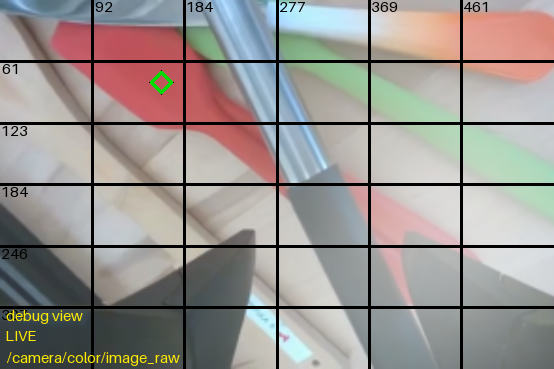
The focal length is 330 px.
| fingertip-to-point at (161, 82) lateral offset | Left: 6.3 cm |
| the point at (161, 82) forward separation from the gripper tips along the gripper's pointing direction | 3.9 cm |
